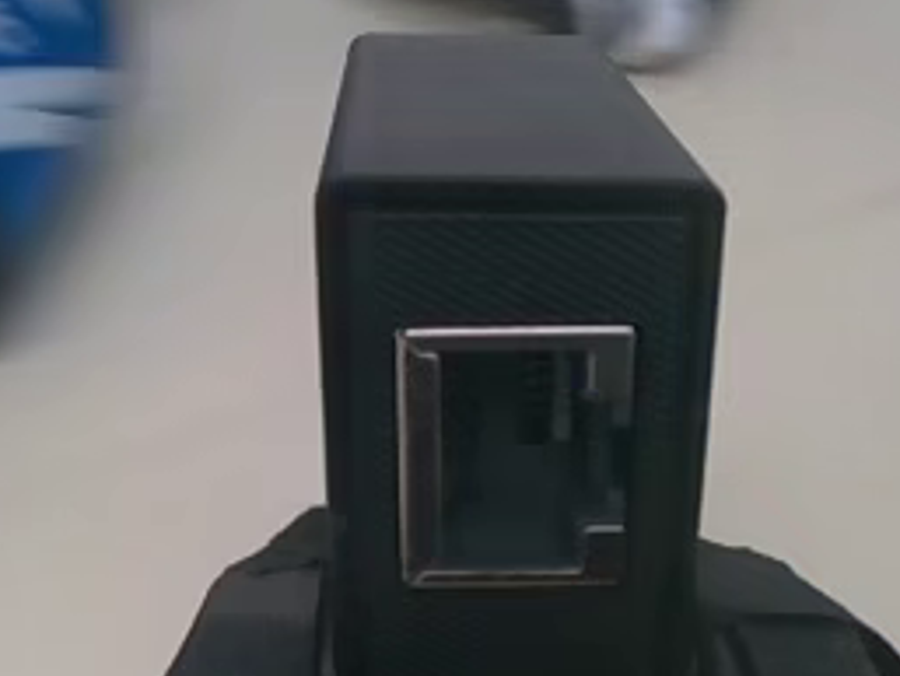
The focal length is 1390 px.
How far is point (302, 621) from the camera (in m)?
0.078
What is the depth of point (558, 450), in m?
0.073
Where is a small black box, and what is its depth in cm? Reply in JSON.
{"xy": [520, 225], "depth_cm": 7.0}
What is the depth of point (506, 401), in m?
0.073
